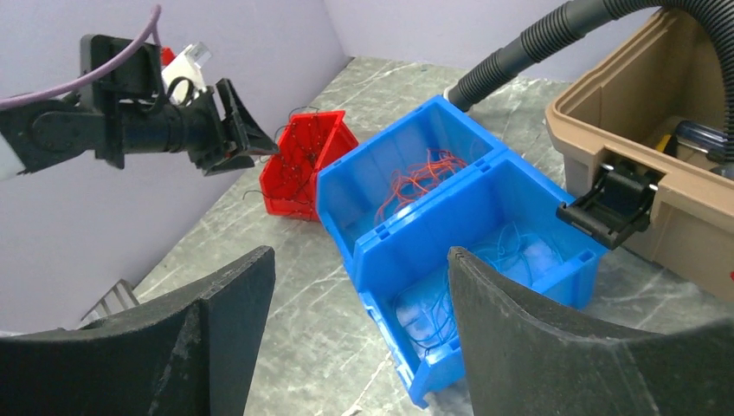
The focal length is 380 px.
(1) Pick the nearer of point <67, 236> and point <296, 105>.
(A) point <67, 236>
(B) point <296, 105>
Solution: (A) point <67, 236>
(2) Distance of point <357, 317> from camera < 100 cm?
(A) No
(B) Yes
Solution: (B) Yes
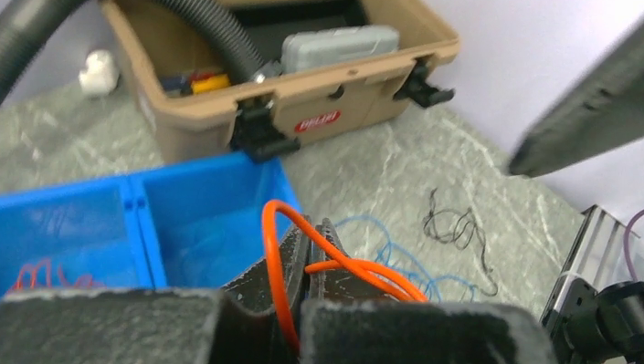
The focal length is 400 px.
(3) Pick the nearer of point <332, 207> and point <241, 137>.
(A) point <241, 137>
(B) point <332, 207>
Solution: (A) point <241, 137>
(4) Distance of point <241, 55> from camera < 20 cm?
(A) No
(B) Yes
Solution: (A) No
